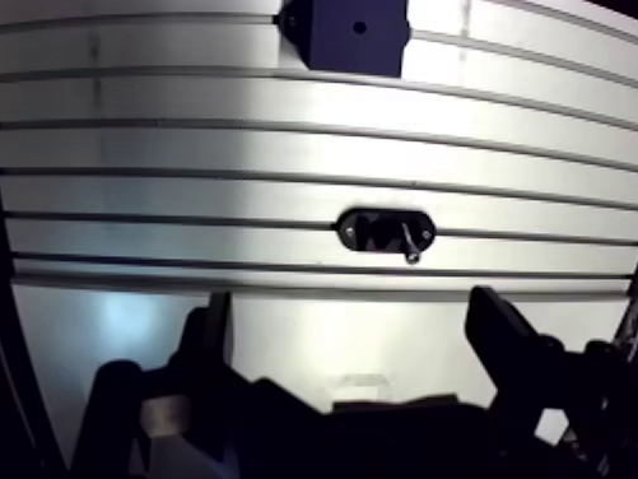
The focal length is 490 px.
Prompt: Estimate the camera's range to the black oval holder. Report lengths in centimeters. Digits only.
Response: 48.3

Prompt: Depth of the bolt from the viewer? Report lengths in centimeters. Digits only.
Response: 46.0

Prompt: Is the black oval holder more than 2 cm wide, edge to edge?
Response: Yes.

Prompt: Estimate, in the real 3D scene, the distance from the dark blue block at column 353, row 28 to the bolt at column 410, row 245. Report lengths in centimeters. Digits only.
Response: 21.5

